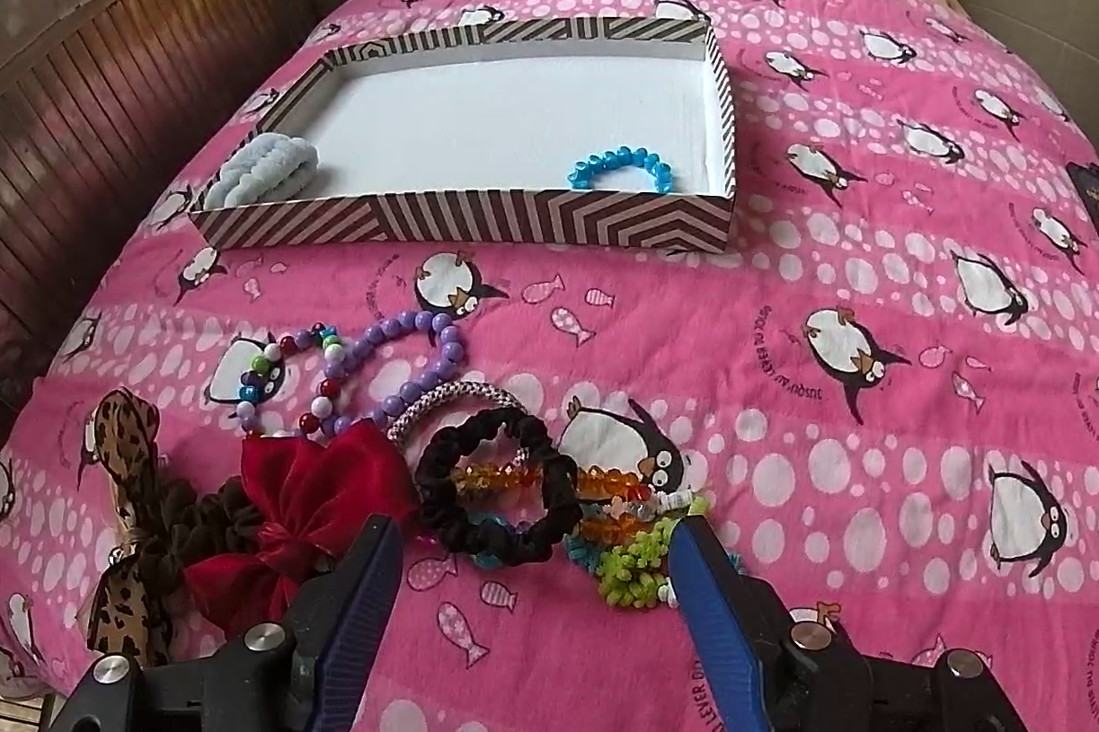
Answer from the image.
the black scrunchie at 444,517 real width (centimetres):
5.5
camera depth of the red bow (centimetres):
20.0
